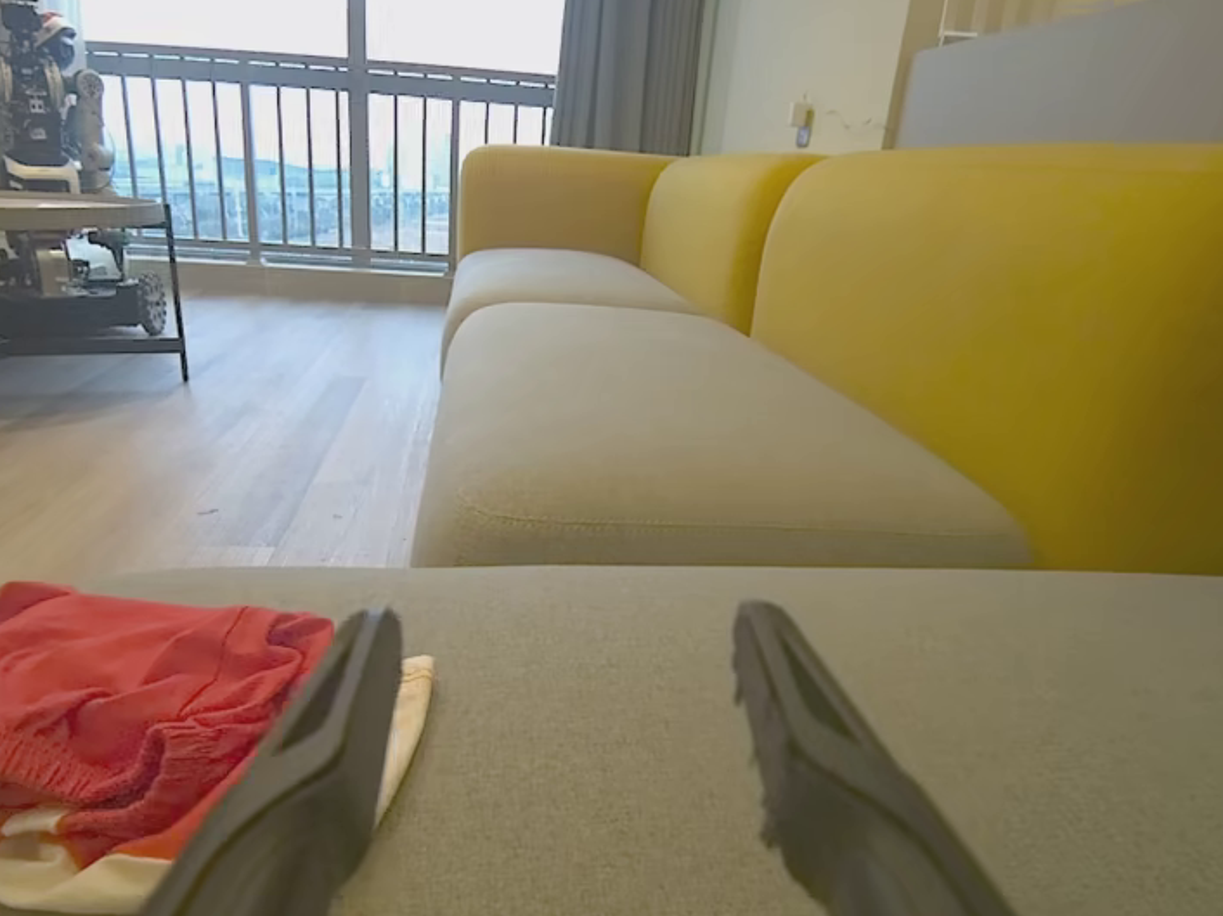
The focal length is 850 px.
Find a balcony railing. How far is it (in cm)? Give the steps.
Position in the image: (232, 134)
Edge pixels: (306, 259), (321, 57)
Apparent size = √((321 - 306)² + (259 - 57)²) = 203 px
True size ≈ 85.3 cm
Distance = focal length · true size / apparent size = 850 · 85.3 / 203 = 357.2 cm
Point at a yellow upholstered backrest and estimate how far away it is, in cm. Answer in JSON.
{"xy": [1163, 328], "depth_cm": 69.8}
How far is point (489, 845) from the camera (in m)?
0.304
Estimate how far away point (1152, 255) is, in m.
0.712
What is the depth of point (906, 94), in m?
1.797
